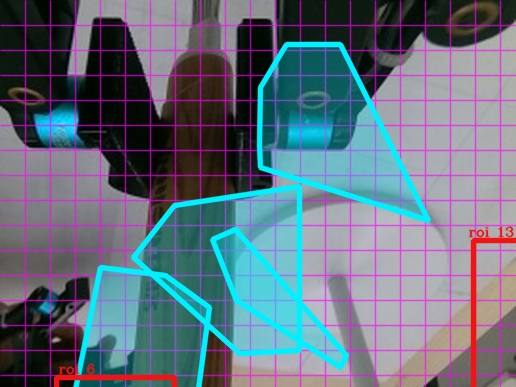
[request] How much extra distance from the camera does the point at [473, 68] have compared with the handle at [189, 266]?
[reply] 0.202 m
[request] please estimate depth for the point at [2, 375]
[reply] 0.265 m
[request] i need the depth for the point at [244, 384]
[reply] 0.572 m
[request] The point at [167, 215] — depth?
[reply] 0.085 m
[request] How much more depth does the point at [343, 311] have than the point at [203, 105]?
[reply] 0.273 m
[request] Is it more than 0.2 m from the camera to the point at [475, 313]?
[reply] yes
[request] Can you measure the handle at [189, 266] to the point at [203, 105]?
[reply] 0.039 m
